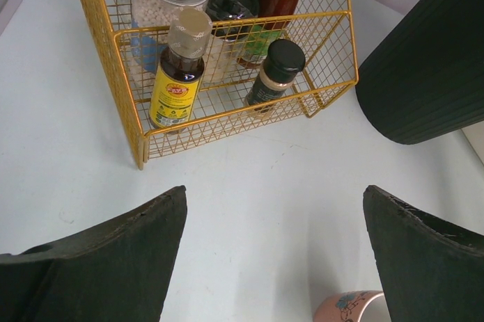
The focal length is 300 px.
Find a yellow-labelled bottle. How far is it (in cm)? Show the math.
Position in the image: (180, 69)
Opposite edges: (159, 64), (202, 73)
Apparent size = √((202 − 159)² + (73 − 64)²) = 44 px
Actual size ≈ 3.5 cm
Depth = focal length × actual size / apparent size = 300 × 3.5 / 44 = 23.9 cm
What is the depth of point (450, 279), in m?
0.075
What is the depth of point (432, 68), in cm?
39.2
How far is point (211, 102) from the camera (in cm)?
39.7
